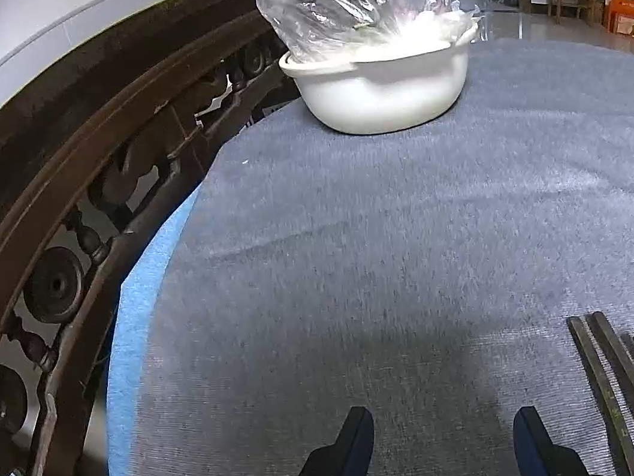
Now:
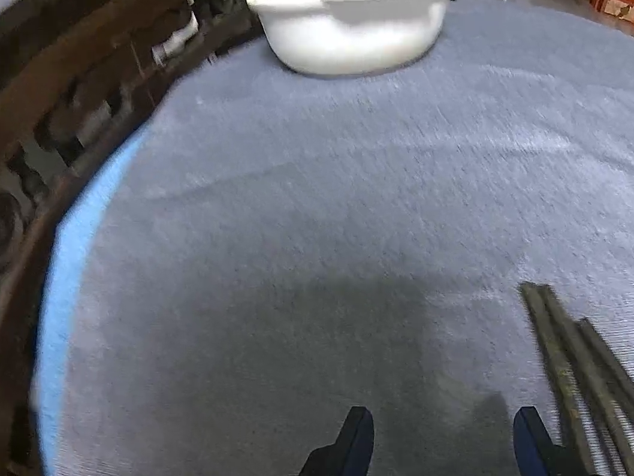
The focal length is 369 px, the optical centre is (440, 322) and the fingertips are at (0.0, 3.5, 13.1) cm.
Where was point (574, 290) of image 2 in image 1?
[615, 319]
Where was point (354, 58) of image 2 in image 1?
[389, 116]
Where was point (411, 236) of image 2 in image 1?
[462, 284]
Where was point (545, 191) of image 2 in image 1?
[580, 229]
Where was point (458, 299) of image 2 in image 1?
[509, 337]
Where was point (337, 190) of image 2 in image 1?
[389, 245]
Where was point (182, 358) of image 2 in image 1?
[253, 402]
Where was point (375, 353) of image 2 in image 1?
[437, 391]
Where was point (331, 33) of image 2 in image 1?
[364, 93]
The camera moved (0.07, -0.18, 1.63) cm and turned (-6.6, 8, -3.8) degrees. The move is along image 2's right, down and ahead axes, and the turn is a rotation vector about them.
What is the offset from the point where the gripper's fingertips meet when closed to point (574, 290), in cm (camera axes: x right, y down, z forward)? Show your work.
Match in image 1: (615, 319)
Lens distortion: too large to triangulate
Estimated depth ≈ 17.0 cm
Right of the camera ≈ 6.5 cm
Down from the camera ≈ -1.6 cm
Offset = (right, down, depth) − fingertips = (6.5, -1.6, 17.0) − (0.0, 3.5, 13.1) = (6.5, -5.1, 3.9) cm
Between the fingers? no
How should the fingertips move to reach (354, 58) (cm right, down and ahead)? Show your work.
Match in image 1: (389, 116)
Lens distortion: too large to triangulate
Estimated depth ≈ 22.5 cm
Right of the camera ≈ -6.6 cm
Down from the camera ≈ -20.4 cm
Offset = (right, down, depth) − fingertips = (-6.6, -20.4, 22.5) − (0.0, 3.5, 13.1) = (-6.6, -23.9, 9.4) cm
Between the fingers? no
